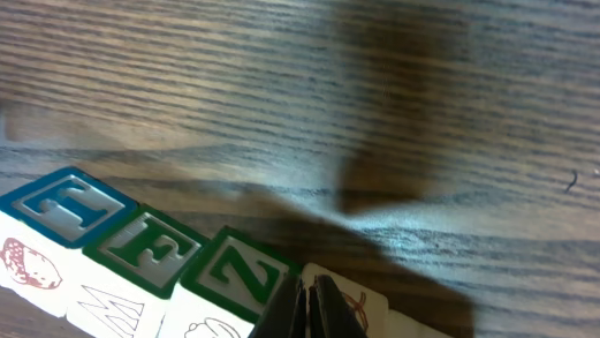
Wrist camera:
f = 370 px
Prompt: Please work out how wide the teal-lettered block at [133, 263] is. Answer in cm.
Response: approx. 2.7 cm

